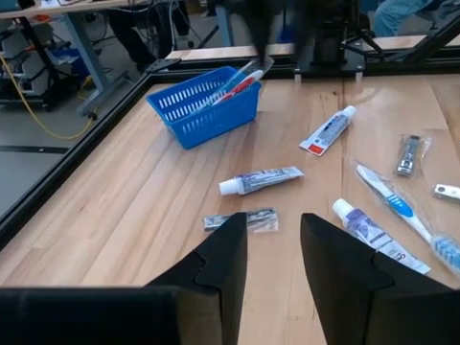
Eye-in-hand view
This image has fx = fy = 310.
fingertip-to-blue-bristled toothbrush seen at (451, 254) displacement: Right: 17.1 centimeters, down: 10.3 centimeters, forward: 13.6 centimeters
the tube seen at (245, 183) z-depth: 36.7 centimeters
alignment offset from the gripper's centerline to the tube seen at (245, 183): Left: 1.2 centimeters, down: 7.9 centimeters
